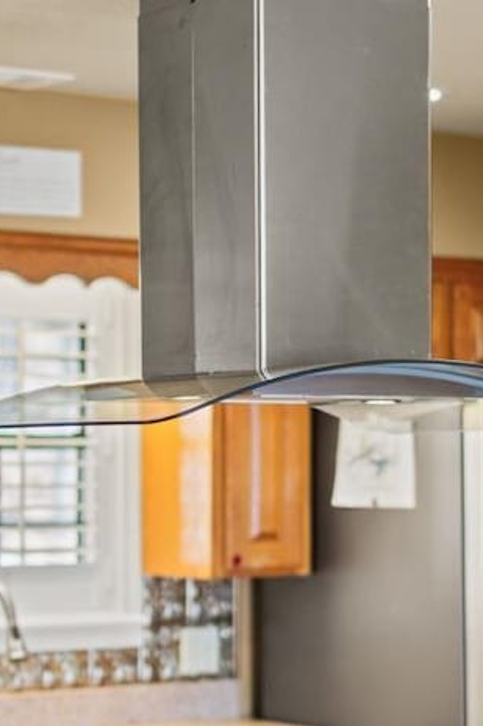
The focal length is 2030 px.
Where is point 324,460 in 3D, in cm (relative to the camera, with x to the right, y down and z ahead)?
(23, 27, 565)

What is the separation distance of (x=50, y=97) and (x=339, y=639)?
1642mm

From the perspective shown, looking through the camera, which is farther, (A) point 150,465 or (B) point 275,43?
(A) point 150,465

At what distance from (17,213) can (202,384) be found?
212cm

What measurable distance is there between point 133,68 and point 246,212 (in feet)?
5.63

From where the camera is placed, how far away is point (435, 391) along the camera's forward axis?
3341mm

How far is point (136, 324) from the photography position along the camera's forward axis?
5583 millimetres

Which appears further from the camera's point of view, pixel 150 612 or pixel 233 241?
pixel 150 612

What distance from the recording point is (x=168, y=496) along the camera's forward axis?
5.57 m

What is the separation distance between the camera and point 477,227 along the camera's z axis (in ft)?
20.1

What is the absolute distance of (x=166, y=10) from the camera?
3.52 meters

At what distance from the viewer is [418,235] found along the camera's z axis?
3508mm

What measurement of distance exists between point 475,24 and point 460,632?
1.54 m

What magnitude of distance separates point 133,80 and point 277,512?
4.07 feet

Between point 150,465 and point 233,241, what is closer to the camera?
point 233,241

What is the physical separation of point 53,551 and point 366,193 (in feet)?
7.58

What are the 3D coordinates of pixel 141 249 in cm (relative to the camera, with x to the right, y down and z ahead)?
(-17, -20, 352)

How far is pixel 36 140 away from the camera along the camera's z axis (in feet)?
17.4

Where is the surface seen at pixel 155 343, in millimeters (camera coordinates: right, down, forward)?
(-149, -34, 3516)

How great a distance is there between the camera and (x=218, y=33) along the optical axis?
3.43m

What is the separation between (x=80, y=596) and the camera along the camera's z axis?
5.54 metres
